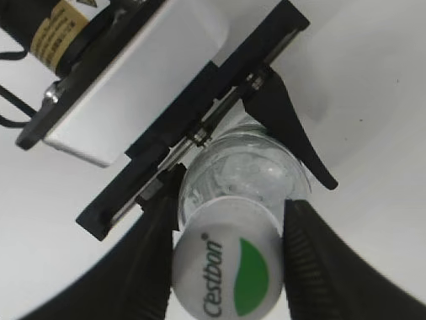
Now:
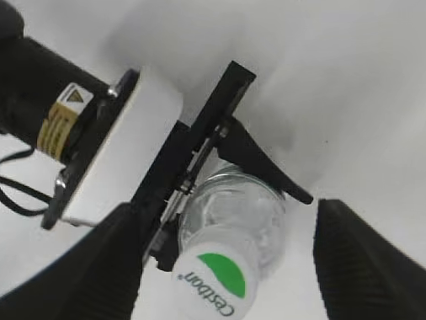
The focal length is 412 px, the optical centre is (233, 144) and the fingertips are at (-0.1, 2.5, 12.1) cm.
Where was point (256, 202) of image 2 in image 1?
[279, 174]
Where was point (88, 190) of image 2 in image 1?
[84, 114]
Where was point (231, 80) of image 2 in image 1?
[279, 22]
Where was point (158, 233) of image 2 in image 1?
[151, 181]
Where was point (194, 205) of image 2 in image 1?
[205, 163]
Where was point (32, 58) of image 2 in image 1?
out of view
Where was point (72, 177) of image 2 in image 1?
[68, 93]
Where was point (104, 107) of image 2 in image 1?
[124, 14]
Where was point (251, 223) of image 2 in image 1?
[268, 199]
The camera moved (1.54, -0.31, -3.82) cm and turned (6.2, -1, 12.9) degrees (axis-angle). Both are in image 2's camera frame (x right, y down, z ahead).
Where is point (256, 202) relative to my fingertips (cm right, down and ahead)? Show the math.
In image 1: (279, 174)
Lens distortion: small
With the camera's turn undone = (279, 174) rotated by (-6.2, 1, -12.9) degrees = (298, 207)
Disparity in x = 298 - 256 = 42 px
Pixels from centre = 298 - 233 = 65 px
Depth = (focal length * move right - pixels from centre * move ahead) / disparity = (412 * 1.54 - 65 * (-3.82)) / 42 = (634.48 - (-248.3)) / 42 = 882.78 / 42 = 21.0 cm
Right of the camera = (x - centre x) * depth / focal length = (256 - 233) * 21.0 / 412 = 1.2 cm
Down from the camera = (y - centre y) * depth / focal length = (202 - 144) * 21.0 / 412 = 3.0 cm
From the fingertips = (right, down, depth) - fingertips = (1.2, 3.0, 21.0) - (-0.1, 2.5, 12.1) = (1.3, 0.5, 8.9) cm
Between the fingers? no
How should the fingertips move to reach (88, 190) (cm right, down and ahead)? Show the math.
In image 1: (84, 114)
Lens distortion: small
With the camera's turn undone = (84, 114) rotated by (-6.2, 1, -12.9) degrees = (94, 191)
Disparity in x = 94 - 88 = 6 px, too small to triangulate
Estimated depth ≈ 16.9 cm
Right of the camera = (x - centre x) * depth / focal length = (88 - 233) * 16.9 / 412 = -5.9 cm
Down from the camera = (y - centre y) * depth / focal length = (190 - 144) * 16.9 / 412 = 1.9 cm
From the fingertips = (right, down, depth) - fingertips = (-5.9, 1.9, 16.9) - (-0.1, 2.5, 12.1) = (-5.8, -0.6, 4.8) cm
Between the fingers? no
